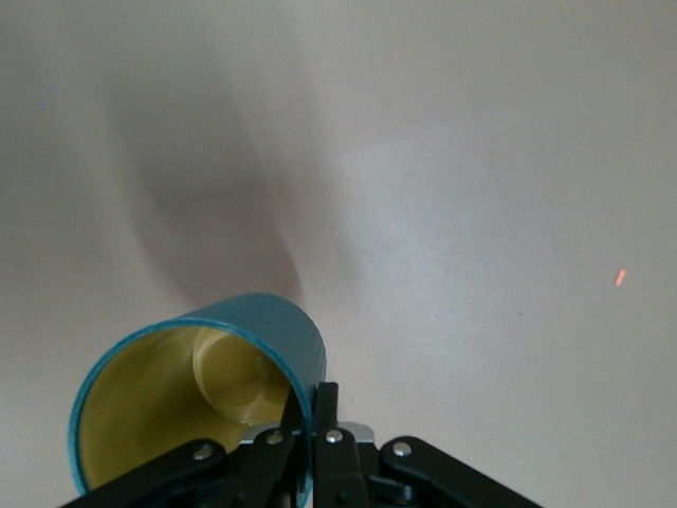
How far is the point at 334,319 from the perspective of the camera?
0.291 meters

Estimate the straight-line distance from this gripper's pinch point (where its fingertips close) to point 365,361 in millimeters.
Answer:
136

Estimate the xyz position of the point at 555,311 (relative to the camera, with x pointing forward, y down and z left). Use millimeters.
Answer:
(293, 40, -155)

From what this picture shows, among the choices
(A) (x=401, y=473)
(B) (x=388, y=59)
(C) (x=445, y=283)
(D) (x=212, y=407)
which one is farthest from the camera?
(C) (x=445, y=283)

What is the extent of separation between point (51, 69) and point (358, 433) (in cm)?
29.7

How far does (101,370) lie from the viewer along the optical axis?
0.131m

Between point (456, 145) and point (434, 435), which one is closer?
point (456, 145)

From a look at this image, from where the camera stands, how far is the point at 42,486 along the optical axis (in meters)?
0.306

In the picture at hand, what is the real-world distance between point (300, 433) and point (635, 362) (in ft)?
0.943

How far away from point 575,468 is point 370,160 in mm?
280

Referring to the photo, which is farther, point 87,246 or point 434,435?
point 434,435

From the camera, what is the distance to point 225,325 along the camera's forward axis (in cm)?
12.9

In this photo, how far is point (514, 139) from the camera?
10.86 inches

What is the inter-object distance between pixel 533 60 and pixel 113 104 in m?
0.280

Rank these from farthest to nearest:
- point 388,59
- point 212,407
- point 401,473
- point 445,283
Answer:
1. point 445,283
2. point 388,59
3. point 212,407
4. point 401,473

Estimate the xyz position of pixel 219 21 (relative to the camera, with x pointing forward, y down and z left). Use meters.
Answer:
(0.263, -0.152, 0.079)

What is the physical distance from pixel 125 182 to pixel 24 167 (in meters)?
0.068

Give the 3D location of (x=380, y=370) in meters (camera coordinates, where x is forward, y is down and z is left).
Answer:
(0.297, 0.084, -0.028)

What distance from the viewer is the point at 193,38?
26.4 centimetres

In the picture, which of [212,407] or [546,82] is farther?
[546,82]

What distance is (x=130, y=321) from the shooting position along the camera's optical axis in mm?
290

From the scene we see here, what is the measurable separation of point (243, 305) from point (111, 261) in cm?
14.2

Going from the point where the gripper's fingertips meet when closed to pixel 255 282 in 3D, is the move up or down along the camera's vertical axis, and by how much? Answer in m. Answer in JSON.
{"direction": "up", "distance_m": 0.041}

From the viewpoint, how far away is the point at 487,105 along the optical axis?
273 mm

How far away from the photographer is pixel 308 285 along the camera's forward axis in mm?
288

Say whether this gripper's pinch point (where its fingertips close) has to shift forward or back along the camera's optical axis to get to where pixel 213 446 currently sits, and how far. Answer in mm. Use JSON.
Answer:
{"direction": "back", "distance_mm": 51}

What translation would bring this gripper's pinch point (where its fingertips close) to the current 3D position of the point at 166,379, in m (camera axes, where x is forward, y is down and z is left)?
(0.014, -0.006, 0.065)
